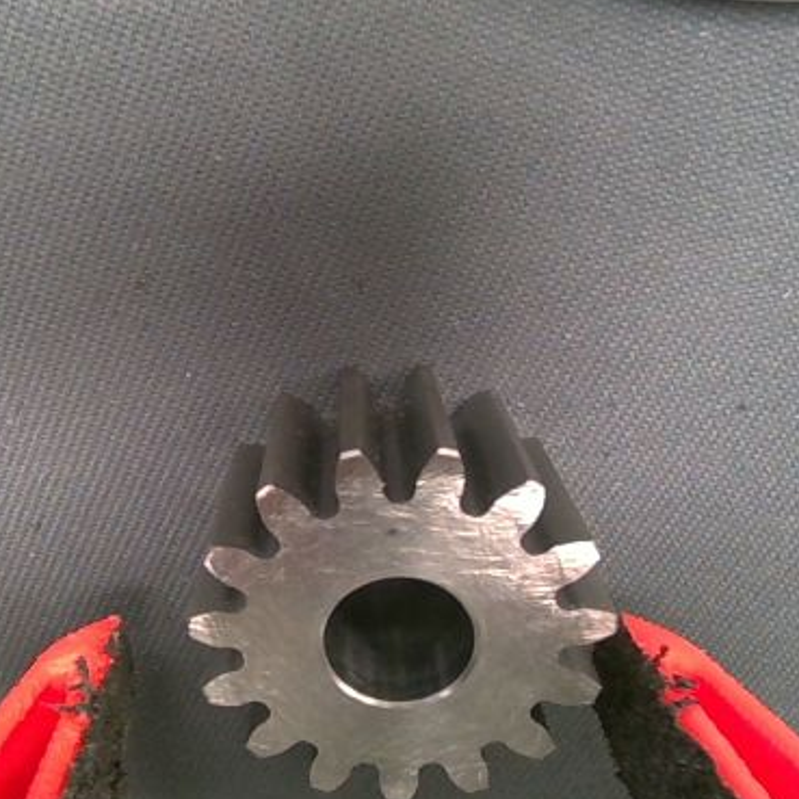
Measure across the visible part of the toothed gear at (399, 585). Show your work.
Actual size ≈ 3.8 cm
Endpoints: (215, 541), (606, 635)
Apparent size = √((606 − 215)² + (635 − 541)²) = 402 px
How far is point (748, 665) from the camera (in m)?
0.108
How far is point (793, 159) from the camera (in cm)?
8.4
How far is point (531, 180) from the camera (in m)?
0.087
